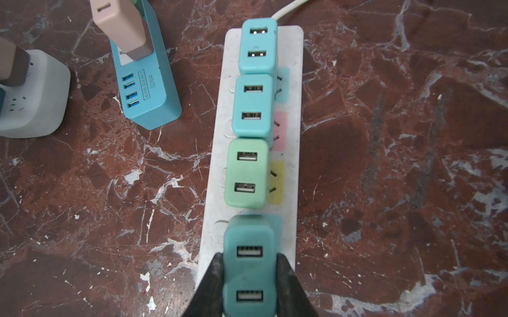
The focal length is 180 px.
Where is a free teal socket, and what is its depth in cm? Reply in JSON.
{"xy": [253, 106], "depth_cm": 11.6}
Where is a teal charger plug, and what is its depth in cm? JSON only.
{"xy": [258, 41], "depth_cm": 12.5}
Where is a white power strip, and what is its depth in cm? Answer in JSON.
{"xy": [219, 213], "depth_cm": 15.3}
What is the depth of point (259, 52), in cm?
12.5
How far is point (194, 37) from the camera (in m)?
0.227
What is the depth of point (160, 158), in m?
0.204
